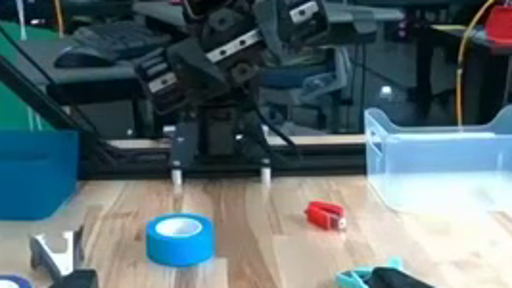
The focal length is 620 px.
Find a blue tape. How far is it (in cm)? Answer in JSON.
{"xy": [179, 233], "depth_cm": 58.2}
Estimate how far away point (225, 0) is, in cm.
57.7
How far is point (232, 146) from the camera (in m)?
0.763
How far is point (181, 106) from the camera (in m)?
0.594
